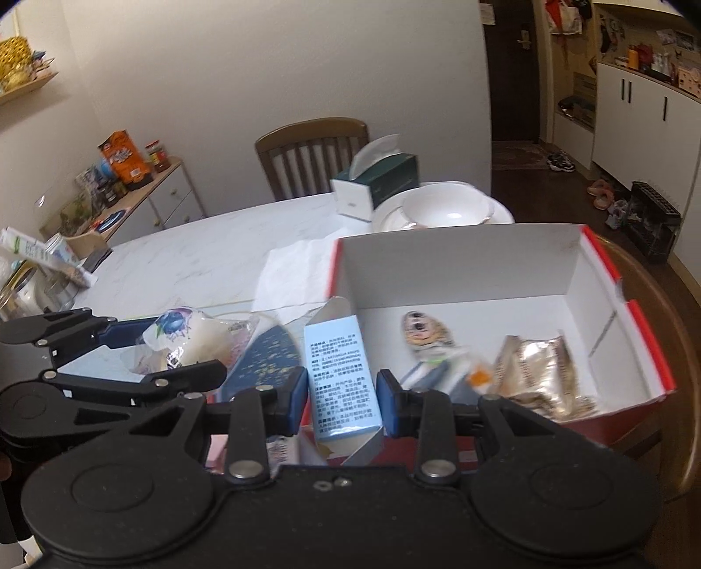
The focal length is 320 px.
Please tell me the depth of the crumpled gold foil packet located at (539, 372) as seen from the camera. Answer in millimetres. 251
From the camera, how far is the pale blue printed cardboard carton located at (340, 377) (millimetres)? 140
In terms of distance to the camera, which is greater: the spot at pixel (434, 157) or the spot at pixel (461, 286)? spot at pixel (434, 157)
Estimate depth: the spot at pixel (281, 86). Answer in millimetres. 1005
